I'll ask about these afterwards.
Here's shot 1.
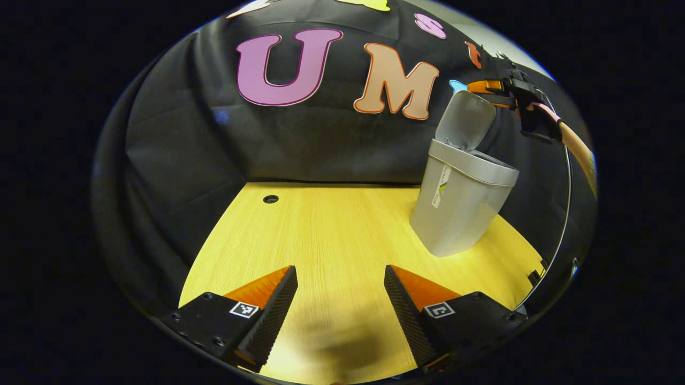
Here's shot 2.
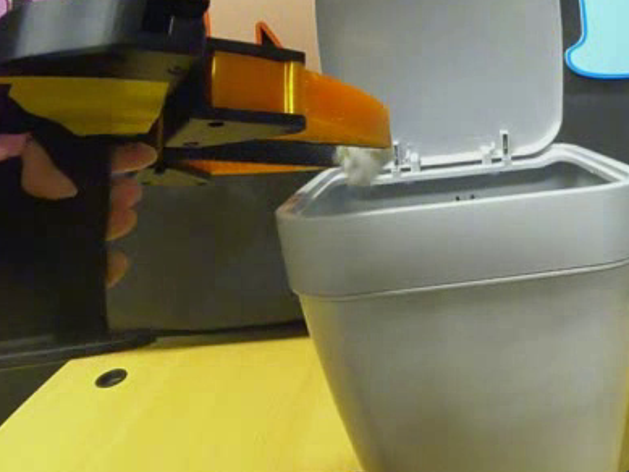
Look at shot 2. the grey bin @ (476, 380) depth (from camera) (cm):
26.2
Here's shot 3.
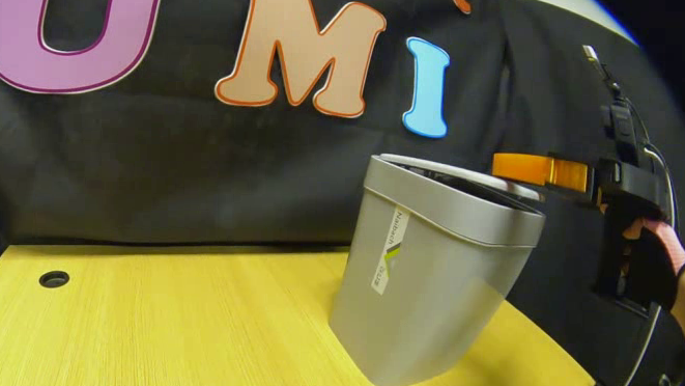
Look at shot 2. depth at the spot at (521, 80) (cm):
36.7
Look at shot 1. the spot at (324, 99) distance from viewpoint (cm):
42.1
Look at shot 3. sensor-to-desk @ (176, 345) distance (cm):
33.2
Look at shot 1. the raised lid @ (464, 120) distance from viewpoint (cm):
32.2
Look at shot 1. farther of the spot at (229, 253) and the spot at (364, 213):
spot at (364, 213)
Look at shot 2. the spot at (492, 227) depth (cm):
22.6
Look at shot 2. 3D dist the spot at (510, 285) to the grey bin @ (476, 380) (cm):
6.9
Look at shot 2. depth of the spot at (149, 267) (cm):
72.1
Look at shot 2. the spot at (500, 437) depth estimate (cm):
27.5
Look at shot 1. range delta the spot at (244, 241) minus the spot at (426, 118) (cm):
-14.2
